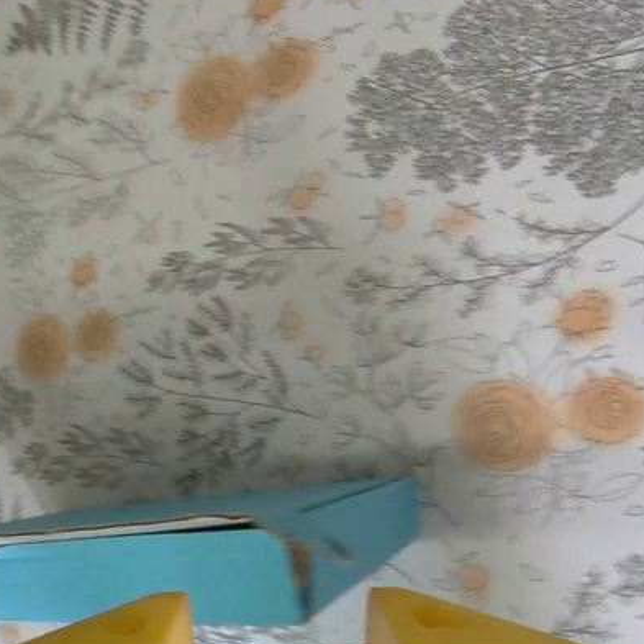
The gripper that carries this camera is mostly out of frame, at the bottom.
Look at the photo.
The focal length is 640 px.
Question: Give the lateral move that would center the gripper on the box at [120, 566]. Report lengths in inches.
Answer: 1.8 inches left.

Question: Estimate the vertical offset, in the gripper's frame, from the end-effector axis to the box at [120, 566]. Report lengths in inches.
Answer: 2.3 inches down.

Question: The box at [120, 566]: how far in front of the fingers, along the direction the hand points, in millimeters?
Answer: 76 millimeters.

